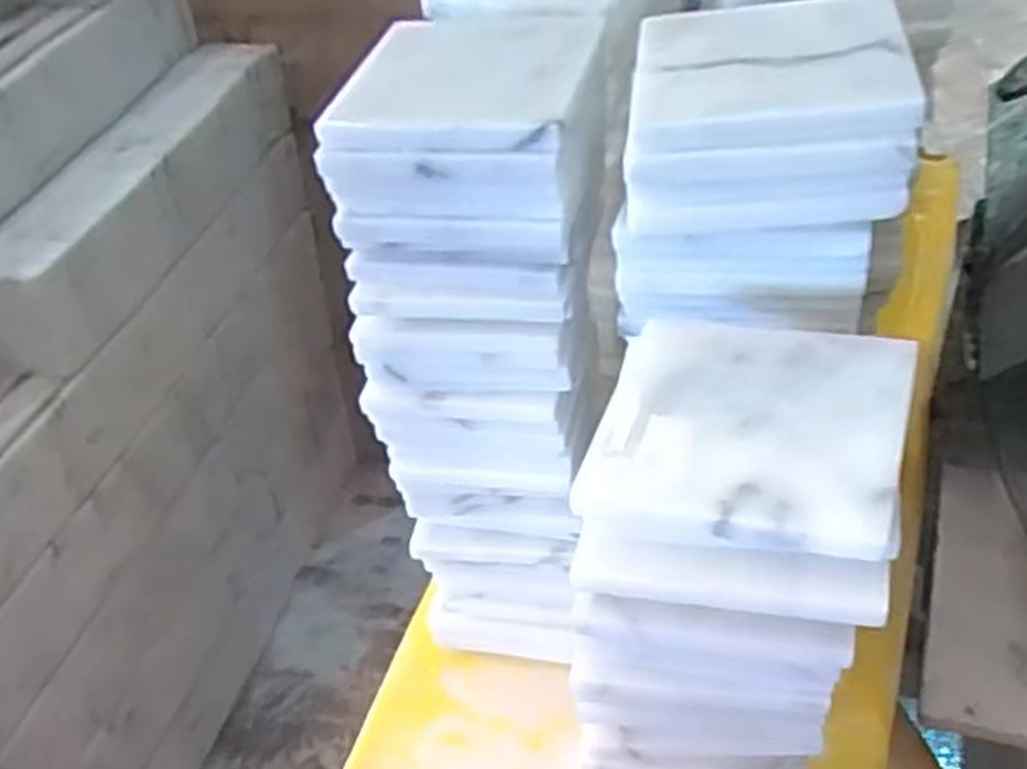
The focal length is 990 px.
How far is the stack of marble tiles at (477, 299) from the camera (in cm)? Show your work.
Opposite edges: (461, 19), (461, 648)
Actual span ≈ 34.1 cm
Span in the image = 648 - 19 = 629 px
Distance = focal length × actual span / span in the image = 990 × 34.1 / 629 = 53.7 cm
